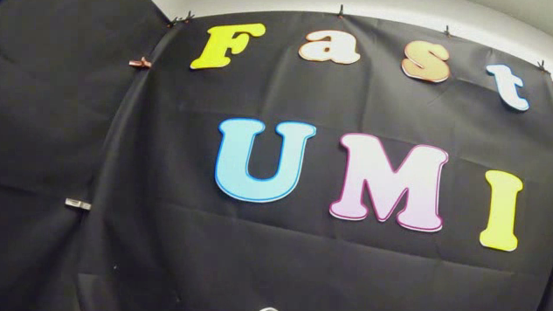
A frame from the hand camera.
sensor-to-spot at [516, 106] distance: 869mm
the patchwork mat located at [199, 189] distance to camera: not in the image
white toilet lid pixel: can't see any white toilet lid
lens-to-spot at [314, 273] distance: 805mm
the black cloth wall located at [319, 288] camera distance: 784mm
